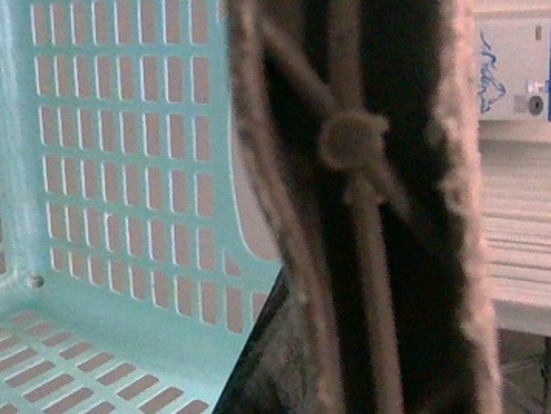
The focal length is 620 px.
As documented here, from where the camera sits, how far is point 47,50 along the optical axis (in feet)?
1.001

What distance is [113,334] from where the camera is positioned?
32.0 centimetres

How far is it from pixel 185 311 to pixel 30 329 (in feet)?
0.293

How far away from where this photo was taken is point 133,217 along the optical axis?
308mm

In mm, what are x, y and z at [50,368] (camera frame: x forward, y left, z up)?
(299, 108, -77)

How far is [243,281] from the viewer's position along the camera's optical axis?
0.283 meters

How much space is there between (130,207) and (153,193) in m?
0.018

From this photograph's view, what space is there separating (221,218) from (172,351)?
0.247ft

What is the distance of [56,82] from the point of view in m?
0.308

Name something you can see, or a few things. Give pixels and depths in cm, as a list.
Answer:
- teal basket [13,87]: 31.7 cm

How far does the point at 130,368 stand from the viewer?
302 mm

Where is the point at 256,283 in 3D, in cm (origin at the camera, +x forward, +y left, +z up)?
(27.9, 0.8, -3.4)

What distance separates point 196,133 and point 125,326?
11.2cm

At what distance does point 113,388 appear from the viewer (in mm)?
289

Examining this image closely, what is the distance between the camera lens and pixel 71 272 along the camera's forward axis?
338 mm
